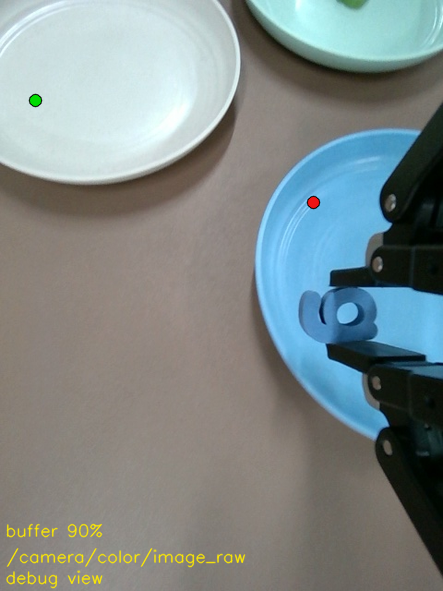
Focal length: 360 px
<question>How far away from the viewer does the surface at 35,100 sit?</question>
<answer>About 25.0 centimetres.</answer>
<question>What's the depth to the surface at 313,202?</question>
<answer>About 23.6 centimetres.</answer>
